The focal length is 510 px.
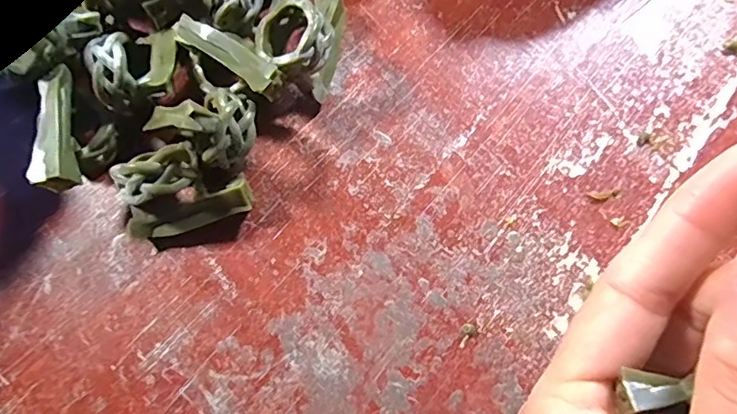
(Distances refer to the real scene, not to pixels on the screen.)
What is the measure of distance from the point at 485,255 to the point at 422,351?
36 mm

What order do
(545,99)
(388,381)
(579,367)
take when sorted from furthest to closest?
(545,99)
(388,381)
(579,367)

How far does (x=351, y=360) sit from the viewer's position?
6.08 inches

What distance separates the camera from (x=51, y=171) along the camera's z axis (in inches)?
5.75

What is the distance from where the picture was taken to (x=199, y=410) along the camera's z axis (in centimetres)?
15.1

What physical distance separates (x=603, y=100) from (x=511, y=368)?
0.317ft

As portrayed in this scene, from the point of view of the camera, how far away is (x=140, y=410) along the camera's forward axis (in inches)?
5.97

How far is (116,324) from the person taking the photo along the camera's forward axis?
15.9 centimetres

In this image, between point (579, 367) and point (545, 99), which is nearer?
point (579, 367)

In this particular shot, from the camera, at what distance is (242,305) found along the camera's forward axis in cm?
16.0

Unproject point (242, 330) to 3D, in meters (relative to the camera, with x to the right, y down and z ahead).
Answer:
(-0.039, 0.038, 0.158)

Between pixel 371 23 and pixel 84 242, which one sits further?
pixel 371 23

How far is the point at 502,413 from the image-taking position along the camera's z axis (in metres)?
0.149

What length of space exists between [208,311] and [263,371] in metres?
0.025

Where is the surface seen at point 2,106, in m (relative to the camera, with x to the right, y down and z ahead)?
(-0.128, -0.035, 0.178)

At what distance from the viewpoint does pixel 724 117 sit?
0.174 m

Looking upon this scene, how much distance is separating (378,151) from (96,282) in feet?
0.328

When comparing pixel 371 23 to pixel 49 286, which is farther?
pixel 371 23

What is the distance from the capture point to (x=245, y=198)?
158 millimetres

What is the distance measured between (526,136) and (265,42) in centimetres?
9.2

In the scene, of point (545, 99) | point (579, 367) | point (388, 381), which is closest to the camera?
point (579, 367)

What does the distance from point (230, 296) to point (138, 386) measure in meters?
0.037

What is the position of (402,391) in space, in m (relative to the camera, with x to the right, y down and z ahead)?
(0.010, 0.055, 0.152)
